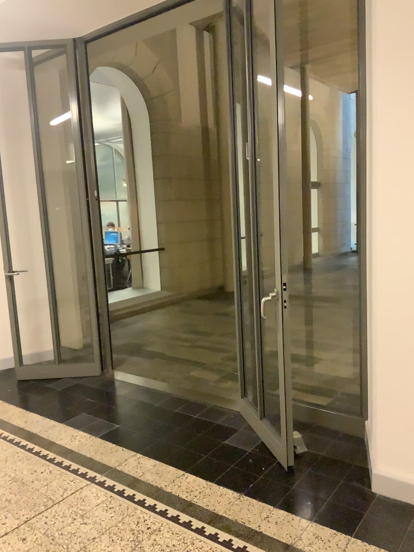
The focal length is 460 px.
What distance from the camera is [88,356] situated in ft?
15.1

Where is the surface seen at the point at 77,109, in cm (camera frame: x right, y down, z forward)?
(-115, -143, 411)

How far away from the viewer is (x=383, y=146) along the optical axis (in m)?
2.23

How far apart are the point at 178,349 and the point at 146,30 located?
3.11m

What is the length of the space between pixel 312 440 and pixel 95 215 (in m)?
2.68

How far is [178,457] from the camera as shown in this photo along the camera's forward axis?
9.44 ft

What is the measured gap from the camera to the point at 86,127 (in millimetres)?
4152

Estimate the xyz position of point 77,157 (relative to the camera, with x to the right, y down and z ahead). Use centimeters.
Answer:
(-117, -102, 419)

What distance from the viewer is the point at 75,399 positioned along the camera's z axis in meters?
3.85

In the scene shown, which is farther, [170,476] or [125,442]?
[125,442]

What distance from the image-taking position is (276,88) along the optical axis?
94.8 inches

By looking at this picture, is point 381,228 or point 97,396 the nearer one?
point 381,228

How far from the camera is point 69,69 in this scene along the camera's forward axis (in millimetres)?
4086

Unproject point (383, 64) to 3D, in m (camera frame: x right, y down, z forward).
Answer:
(0.84, -0.97, 2.18)

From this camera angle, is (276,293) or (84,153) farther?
(84,153)

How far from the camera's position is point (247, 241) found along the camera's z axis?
10.5 ft

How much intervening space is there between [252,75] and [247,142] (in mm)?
463

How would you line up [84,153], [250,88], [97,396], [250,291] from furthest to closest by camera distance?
[84,153] → [97,396] → [250,291] → [250,88]

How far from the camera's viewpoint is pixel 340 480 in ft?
8.37

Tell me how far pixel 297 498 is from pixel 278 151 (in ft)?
6.00

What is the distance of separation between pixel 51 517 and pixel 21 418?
1342mm

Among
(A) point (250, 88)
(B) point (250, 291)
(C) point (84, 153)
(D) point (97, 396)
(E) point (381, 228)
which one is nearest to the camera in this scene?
(E) point (381, 228)

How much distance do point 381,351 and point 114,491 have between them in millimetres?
1642
